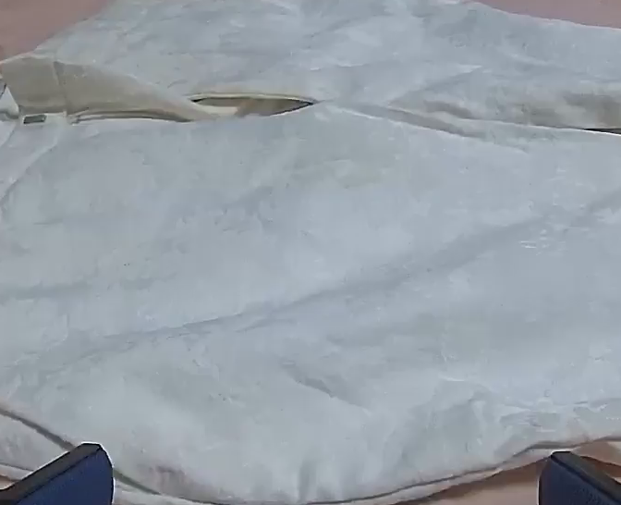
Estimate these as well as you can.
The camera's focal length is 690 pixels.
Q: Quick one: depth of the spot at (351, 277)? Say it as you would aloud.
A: Twenty-four centimetres
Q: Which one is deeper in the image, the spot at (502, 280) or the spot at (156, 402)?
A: The spot at (502, 280)
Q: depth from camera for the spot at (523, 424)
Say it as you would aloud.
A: Eighteen centimetres
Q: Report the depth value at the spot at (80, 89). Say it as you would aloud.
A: Thirty-four centimetres
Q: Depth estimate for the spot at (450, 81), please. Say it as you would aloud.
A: Thirty-two centimetres
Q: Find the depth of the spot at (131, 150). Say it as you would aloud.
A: Thirty-one centimetres
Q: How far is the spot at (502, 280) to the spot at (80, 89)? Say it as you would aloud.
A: Twenty-four centimetres
